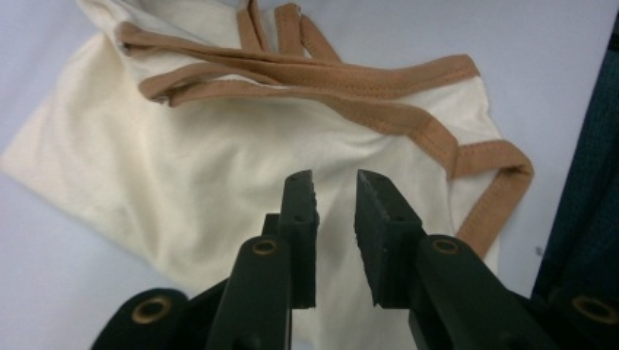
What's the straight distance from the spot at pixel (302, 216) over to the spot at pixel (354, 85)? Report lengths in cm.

about 9.4 cm

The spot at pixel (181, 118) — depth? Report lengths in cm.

about 14.0 cm

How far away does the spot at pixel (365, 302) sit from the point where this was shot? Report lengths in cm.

about 11.4 cm

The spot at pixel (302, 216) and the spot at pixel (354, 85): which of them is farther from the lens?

the spot at pixel (354, 85)

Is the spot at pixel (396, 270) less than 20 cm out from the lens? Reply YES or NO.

YES

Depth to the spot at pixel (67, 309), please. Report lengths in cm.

about 15.1 cm

